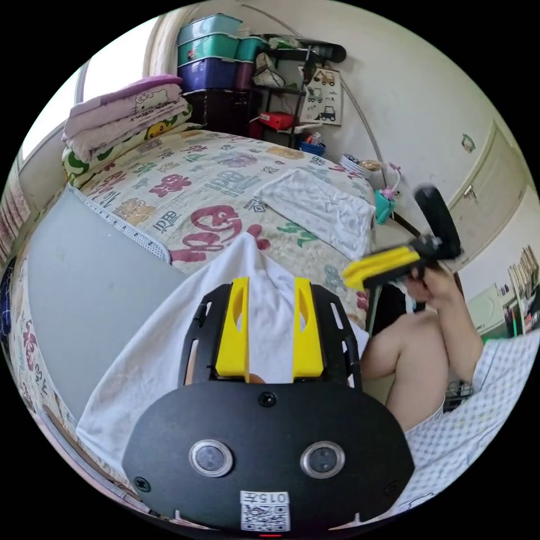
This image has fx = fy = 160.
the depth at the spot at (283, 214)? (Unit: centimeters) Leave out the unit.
43.9
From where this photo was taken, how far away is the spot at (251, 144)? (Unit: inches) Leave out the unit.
29.1
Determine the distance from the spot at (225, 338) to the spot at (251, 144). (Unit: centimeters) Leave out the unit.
104.2
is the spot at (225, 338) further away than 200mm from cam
Nope
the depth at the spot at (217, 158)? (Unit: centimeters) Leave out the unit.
58.6
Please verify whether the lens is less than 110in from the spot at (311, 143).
Yep
